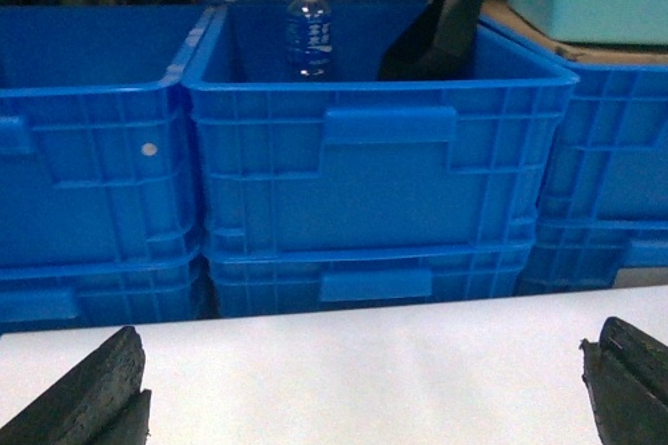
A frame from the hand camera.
1. How far apart are the fingertips and the crate at column 354, row 162? Roughly is fine.
approx 35 centimeters
